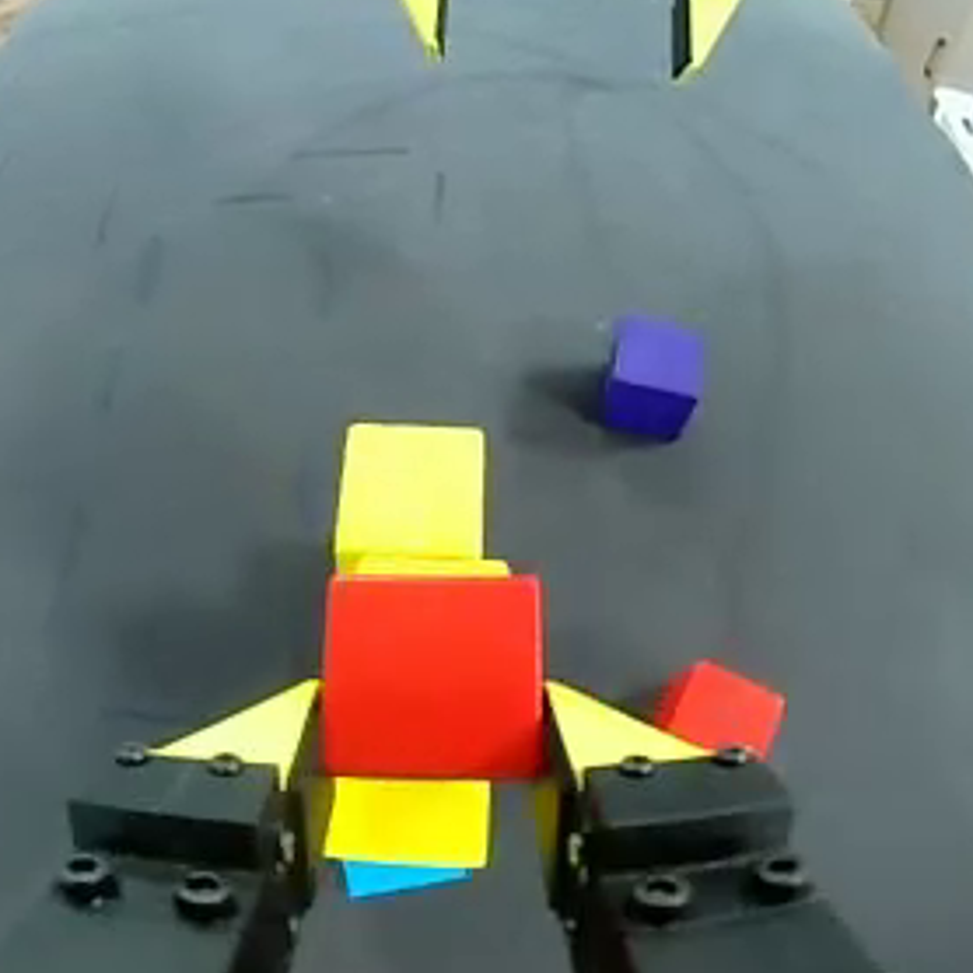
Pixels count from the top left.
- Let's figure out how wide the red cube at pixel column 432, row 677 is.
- About 31 mm.
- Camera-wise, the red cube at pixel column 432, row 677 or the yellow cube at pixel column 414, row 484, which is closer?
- The red cube.
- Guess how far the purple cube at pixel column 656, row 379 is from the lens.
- About 242 mm.
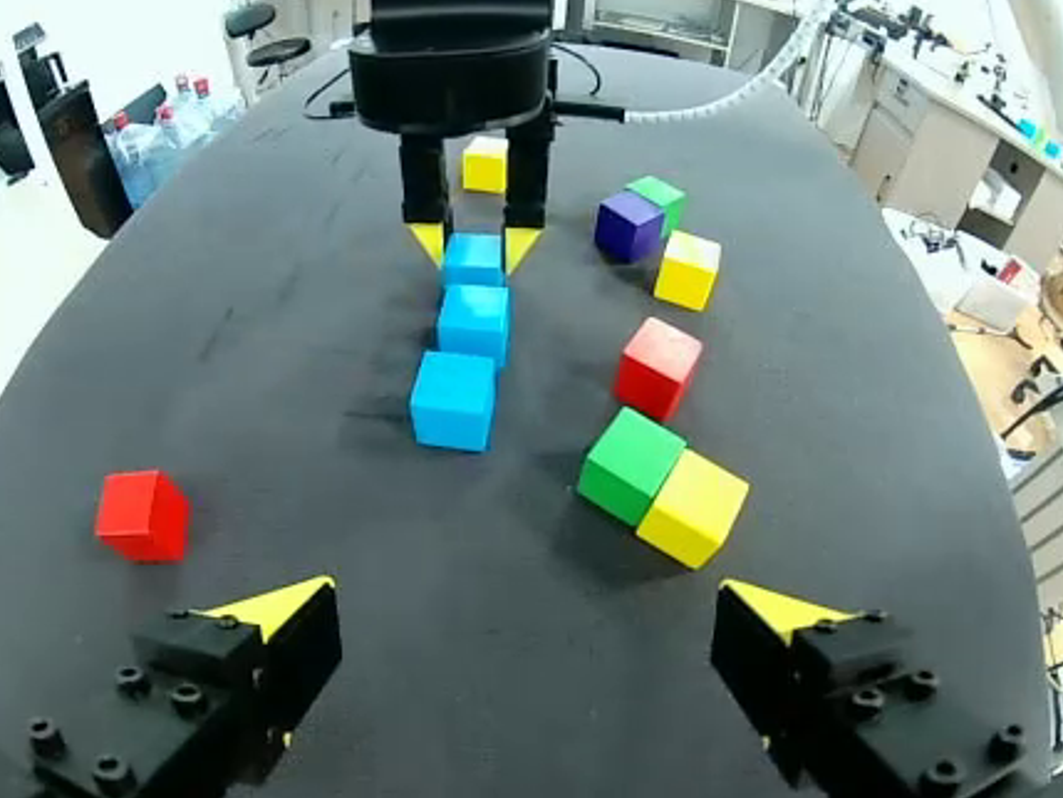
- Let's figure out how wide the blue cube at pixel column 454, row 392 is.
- About 32 mm.
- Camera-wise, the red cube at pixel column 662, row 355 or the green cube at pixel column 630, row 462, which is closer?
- The green cube.
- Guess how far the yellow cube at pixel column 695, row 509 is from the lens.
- About 183 mm.
